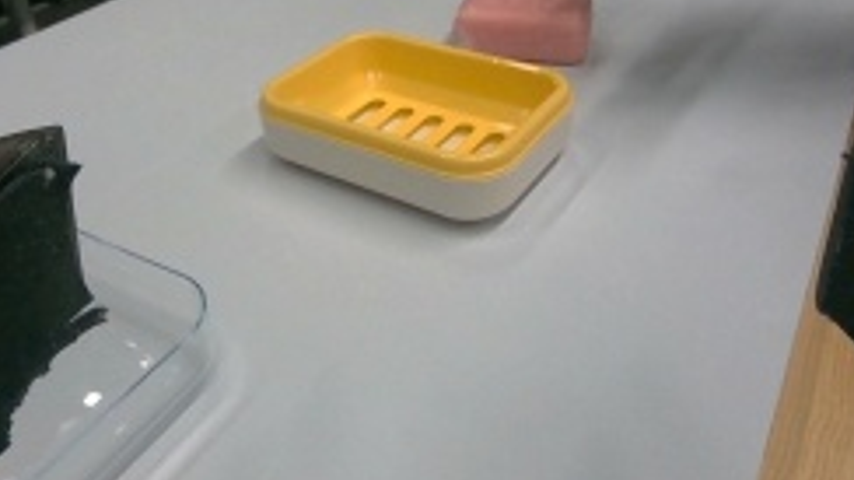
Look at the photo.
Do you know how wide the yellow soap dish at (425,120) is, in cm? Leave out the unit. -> 13.5
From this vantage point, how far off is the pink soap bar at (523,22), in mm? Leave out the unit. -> 430
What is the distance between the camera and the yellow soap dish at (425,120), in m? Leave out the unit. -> 0.374
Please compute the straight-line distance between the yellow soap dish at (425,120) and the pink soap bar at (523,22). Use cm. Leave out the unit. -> 9.9
